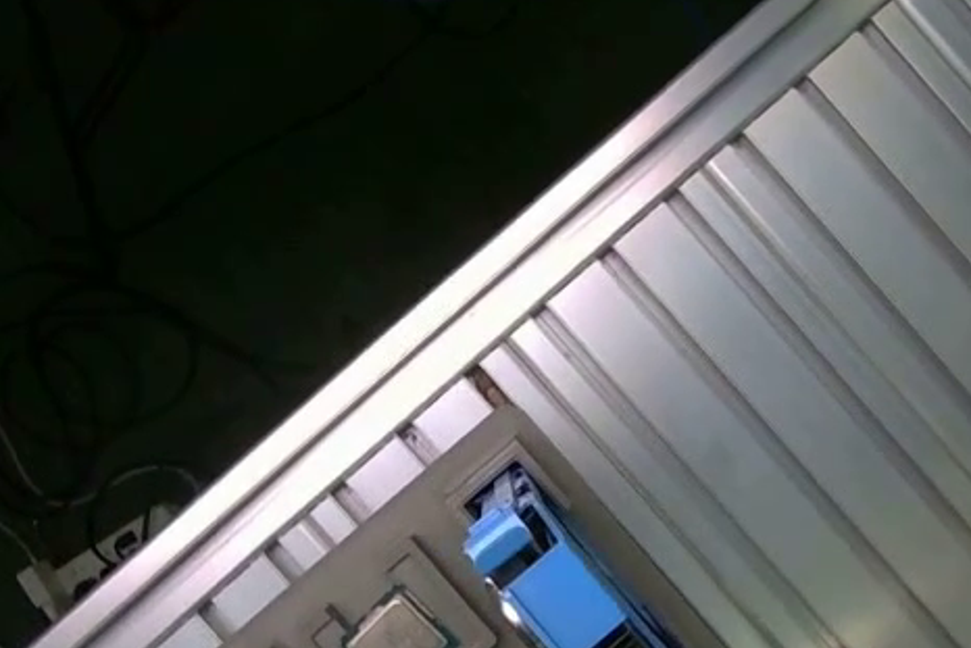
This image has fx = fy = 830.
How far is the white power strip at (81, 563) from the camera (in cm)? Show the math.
True size ≈ 21.9 cm
Edges: (31, 602), (161, 504)
Size in the image = √((161 − 31)² + (602 − 504)²) = 163 px
Distance from the camera = focal length × true size / size in the image = 830 × 21.9 / 163 = 111.5 cm
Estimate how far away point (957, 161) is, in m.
0.376
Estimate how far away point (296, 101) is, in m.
1.197
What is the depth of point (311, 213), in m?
1.198
